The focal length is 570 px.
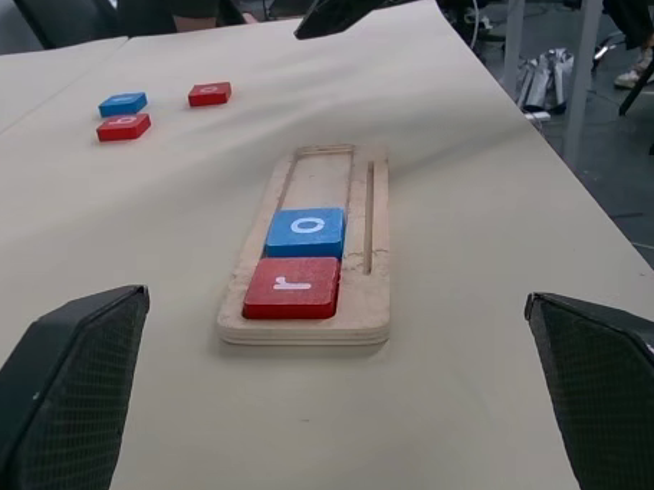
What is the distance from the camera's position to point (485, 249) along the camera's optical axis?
226 mm

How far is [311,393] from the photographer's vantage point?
0.544 ft

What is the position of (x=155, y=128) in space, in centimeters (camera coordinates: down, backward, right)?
(-8.3, -40.0, -12.1)

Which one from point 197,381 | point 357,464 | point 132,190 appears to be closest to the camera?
point 357,464

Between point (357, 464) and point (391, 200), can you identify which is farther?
point (391, 200)

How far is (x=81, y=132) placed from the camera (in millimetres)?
408

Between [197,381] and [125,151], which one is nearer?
[197,381]

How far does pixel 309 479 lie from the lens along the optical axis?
5.44 inches

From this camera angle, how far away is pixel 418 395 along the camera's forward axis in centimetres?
16.1

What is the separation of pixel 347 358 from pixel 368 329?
0.038 feet

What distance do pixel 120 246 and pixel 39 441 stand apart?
206 mm

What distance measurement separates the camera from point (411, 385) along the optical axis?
0.165 metres

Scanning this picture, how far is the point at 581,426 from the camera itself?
8.6 cm

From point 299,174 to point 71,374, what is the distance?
23.9 cm

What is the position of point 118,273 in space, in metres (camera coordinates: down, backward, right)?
(0.012, -0.233, -0.087)

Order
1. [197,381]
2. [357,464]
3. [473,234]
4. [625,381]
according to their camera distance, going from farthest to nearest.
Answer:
[473,234] → [197,381] → [357,464] → [625,381]

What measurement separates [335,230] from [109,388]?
0.153m

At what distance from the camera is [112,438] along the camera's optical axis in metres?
0.081

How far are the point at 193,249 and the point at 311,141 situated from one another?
0.127m

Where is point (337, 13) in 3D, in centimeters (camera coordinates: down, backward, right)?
(-14.4, -36.0, 0.6)

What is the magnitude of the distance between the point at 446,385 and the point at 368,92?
289 mm

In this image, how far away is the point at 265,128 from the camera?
1.223 ft

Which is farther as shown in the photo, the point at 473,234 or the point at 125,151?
the point at 125,151
